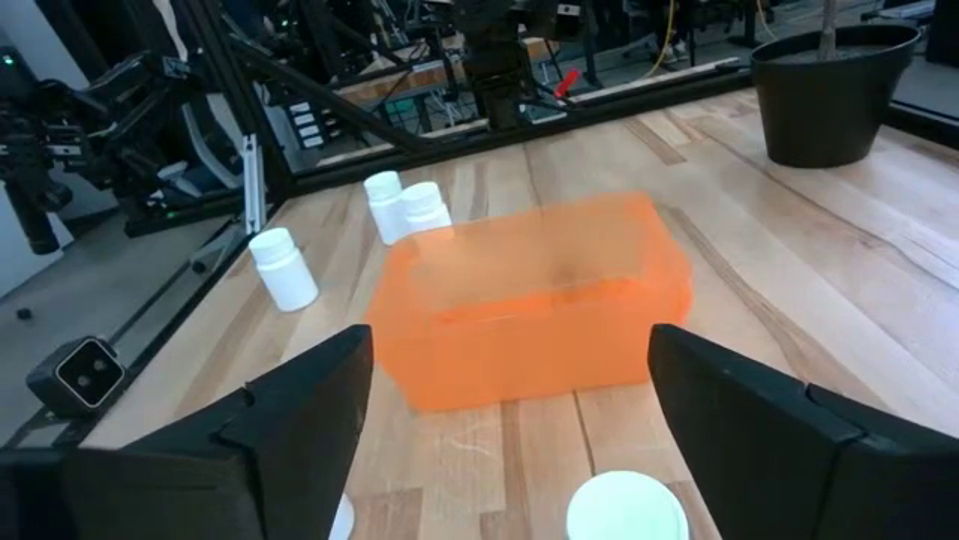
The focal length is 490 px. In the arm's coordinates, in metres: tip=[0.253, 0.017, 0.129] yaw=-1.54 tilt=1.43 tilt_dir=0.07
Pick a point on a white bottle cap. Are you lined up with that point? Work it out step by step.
White bottle cap: at (624, 507)
Spot straight below the gripper: below the picture
Offset right in the picture ≈ 0.014 m
Offset up in the picture ≈ 0.010 m
Picture right, in the arm's axes = (cos(yaw), sin(yaw)) = (cos(-1.54), sin(-1.54)) = (0.031, -1.000)
Picture up, in the arm's axes = (-sin(yaw), cos(yaw)) = (1.000, 0.031)
Move = offset right · picture right + offset up · picture up = 0.014 · (0.031, -1.000) + 0.010 · (1.000, 0.031) = (0.010, -0.014) m
New position = tip + move = (0.253, 0.017) + (0.010, -0.014) = (0.263, 0.003) m
Distance to move = √(0.010² + (-0.014)²) = 0.017 m
Lined up (within 0.02 m)? 0.017 < 0.02, so yes
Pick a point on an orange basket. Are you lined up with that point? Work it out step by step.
Orange basket: at (501, 329)
Spot straight below the gripper: below the picture
Offset right in the picture ≈ -0.021 m
Offset up in the picture ≈ 0.124 m
Picture right, in the arm's axes = (cos(yaw), sin(yaw)) = (cos(-1.54), sin(-1.54)) = (0.031, -1.000)
Picture up, in the arm's axes = (-sin(yaw), cos(yaw)) = (1.000, 0.031)
Move = offset right · picture right + offset up · picture up = -0.021 · (0.031, -1.000) + 0.124 · (1.000, 0.031) = (0.123, 0.025) m
New position = tip + move = (0.253, 0.017) + (0.123, 0.025) = (0.376, 0.042) m
Distance to move = √(0.123² + 0.025²) = 0.126 m
Lined up (within 0.02 m)? 0.126 ≥ 0.02, so no
